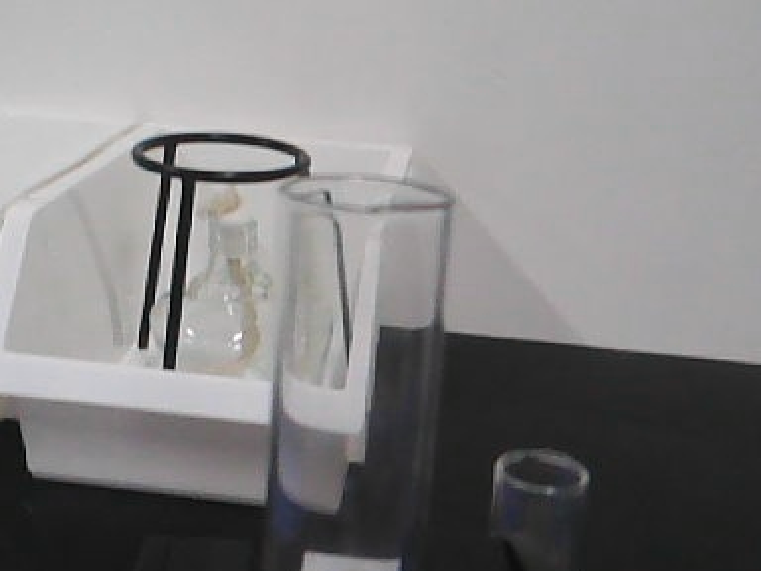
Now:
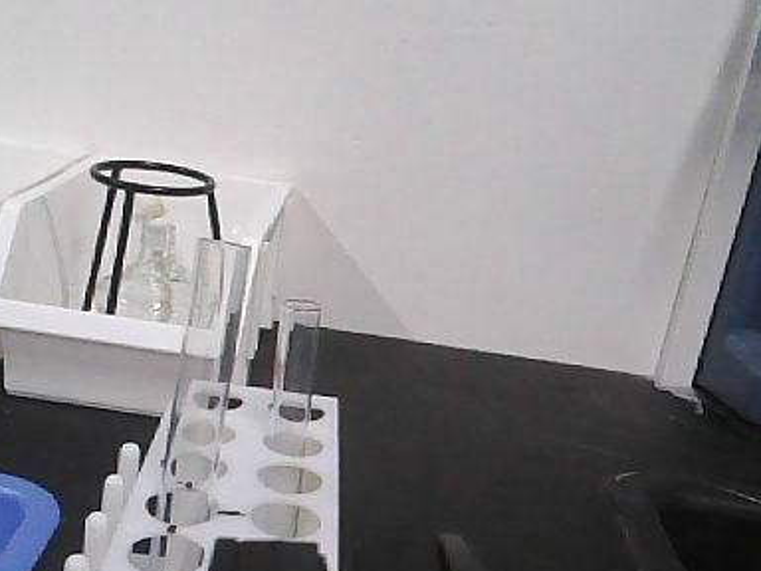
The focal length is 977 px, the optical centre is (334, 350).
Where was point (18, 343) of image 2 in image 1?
[38, 414]
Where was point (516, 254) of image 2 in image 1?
[727, 222]
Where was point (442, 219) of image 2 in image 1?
[621, 179]
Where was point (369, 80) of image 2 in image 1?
out of view
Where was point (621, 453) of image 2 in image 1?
out of view
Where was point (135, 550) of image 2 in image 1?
out of view
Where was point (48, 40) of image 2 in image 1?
out of view
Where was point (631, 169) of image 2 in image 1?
out of view
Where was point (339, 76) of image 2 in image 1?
out of view
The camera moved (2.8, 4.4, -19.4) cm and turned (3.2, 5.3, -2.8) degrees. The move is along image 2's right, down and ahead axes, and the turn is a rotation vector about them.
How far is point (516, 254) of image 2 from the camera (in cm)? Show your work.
In image 1: (727, 222)
Lens distortion: small
Corrected for the turn = (727, 222) rotated by (-3.2, -5.3, 2.8) degrees = (628, 297)
Shift in x = 628 − 516 = 112 px
Pixels from centre = 628 − 334 = 294 px
Depth = (focal length × move right − pixels from centre × move ahead) ÷ shift = (977 × 2.8 − 294 × (-19.4)) ÷ 112 = (2735.6 − (-5703.6)) ÷ 112 = 8439.2 ÷ 112 = 75.4 cm
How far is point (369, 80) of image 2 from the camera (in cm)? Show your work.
In image 1: out of view, so can't triangulate
Estimated depth ≈ 73.2 cm
